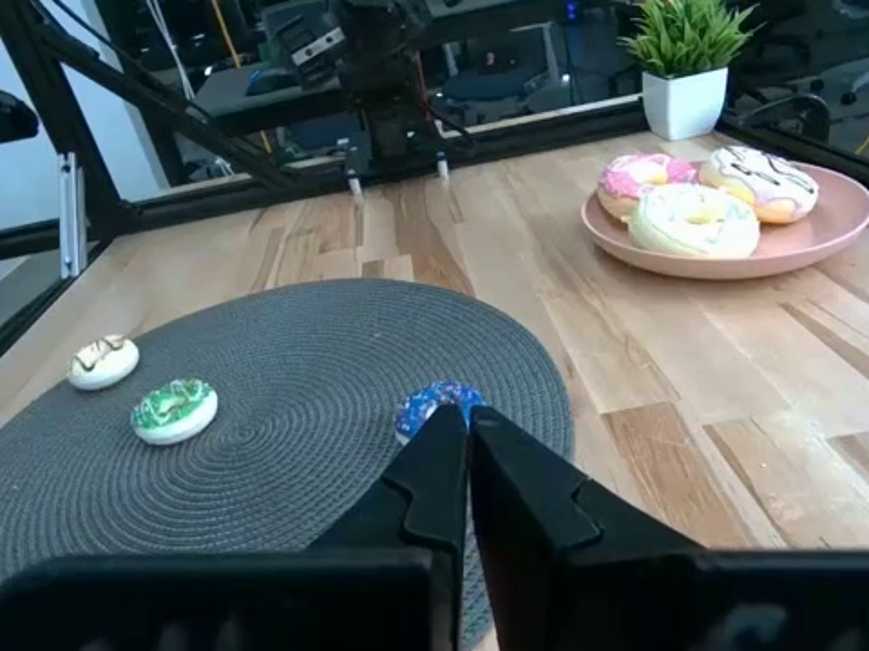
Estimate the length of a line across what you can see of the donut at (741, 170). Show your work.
Real span ≈ 7.9 cm
Opposite edges: (714, 152), (807, 211)
Apparent span = sqrt((807 - 714)^2 + (211 - 152)^2) = 110 px
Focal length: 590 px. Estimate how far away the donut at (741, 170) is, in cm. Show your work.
Distance from the camera = focal length * real span / apparent span = 590 * 7.9 / 110 = 42.4 cm
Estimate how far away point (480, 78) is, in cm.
270.9
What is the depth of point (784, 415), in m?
0.287
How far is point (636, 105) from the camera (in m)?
0.754
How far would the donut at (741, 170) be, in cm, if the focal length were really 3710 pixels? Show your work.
Distance from the camera = focal length * real span / apparent span = 3710 * 7.9 / 110 = 266.4 cm
